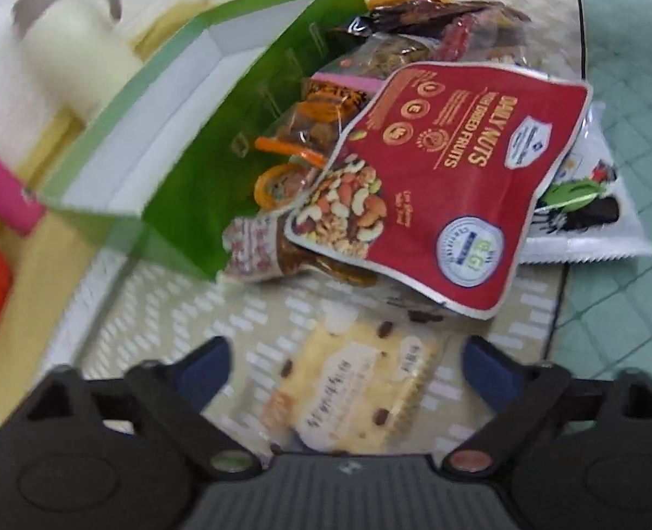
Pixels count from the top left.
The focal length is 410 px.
### Work out how far the point at <393, 139> is from the camera's viewpoint.
about 0.18 meters

### Which object, the point at <439, 58> or the point at <572, 102>, has more distance to the camera?
the point at <439, 58>

### What's the distance to the point at <418, 333> from the camera position?
about 0.17 meters

### Can you tell how far the point at <181, 74> is from the camera?
about 0.40 meters

